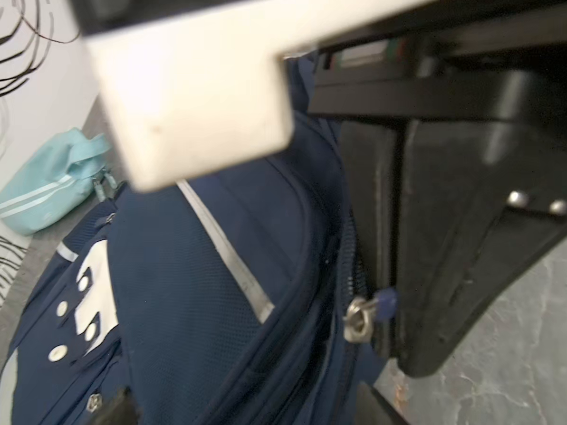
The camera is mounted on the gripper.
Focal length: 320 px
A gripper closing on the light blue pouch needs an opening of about eleven centimetres.
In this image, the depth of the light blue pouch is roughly fifty centimetres.
